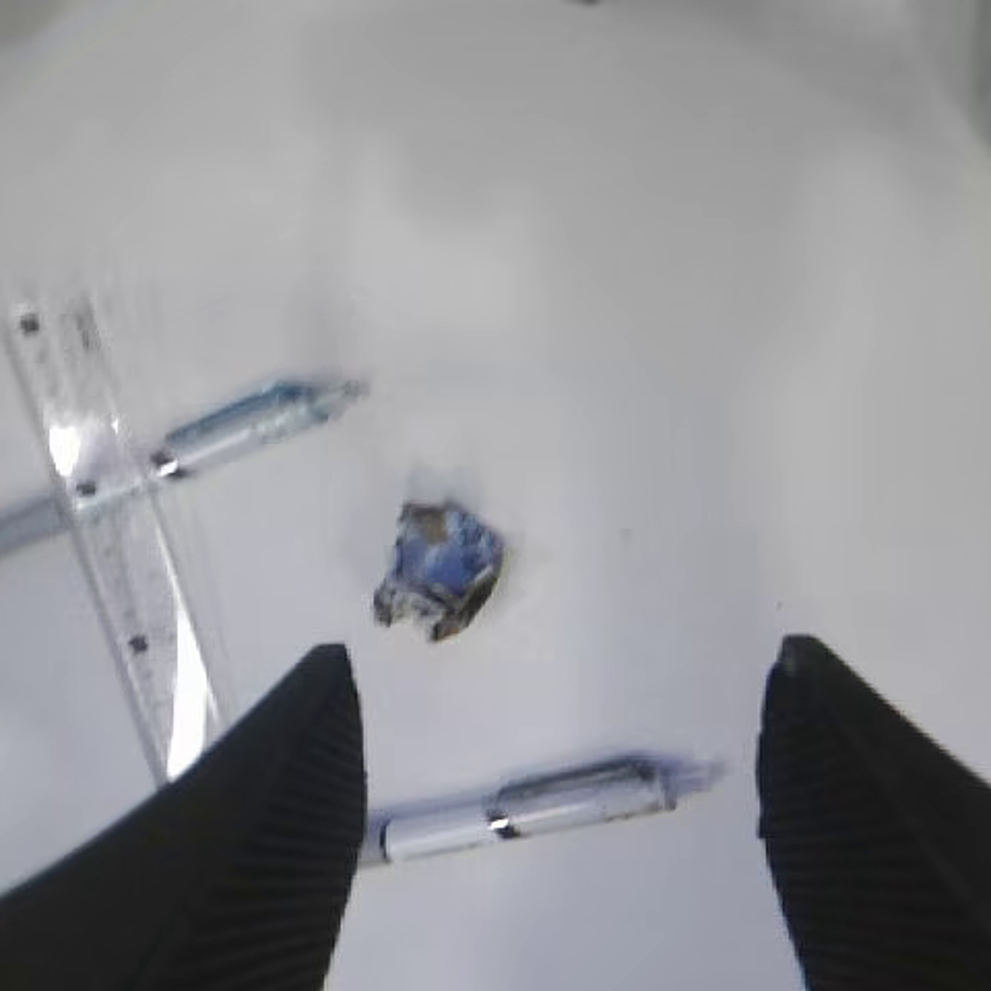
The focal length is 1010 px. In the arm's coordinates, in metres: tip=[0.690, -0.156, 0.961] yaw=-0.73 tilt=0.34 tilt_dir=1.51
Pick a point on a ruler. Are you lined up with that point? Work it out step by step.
Ruler: pixel (52, 335)
Spot straight below the gripper: (667, 455)
Offset right in the image ≈ -0.185 m
Offset up in the image ≈ 0.030 m
Image right, in the arm's axes = (cos(yaw), sin(yaw)) = (cos(-0.73), sin(-0.73)) = (0.745, -0.667)
Image up, in the arm's axes = (-sin(yaw), cos(yaw)) = (0.667, 0.745)
Move = offset right × image right + offset up × image up = -0.185 × (0.745, -0.667) + 0.030 × (0.667, 0.745) = (-0.118, 0.146) m
Target = tip + move = (0.690, -0.156) + (-0.118, 0.146) = (0.572, -0.010) m
Distance to move = √((-0.118)² + 0.146²) = 0.188 m
Lined up (within 0.02 m)? 0.188 ≥ 0.02, so no
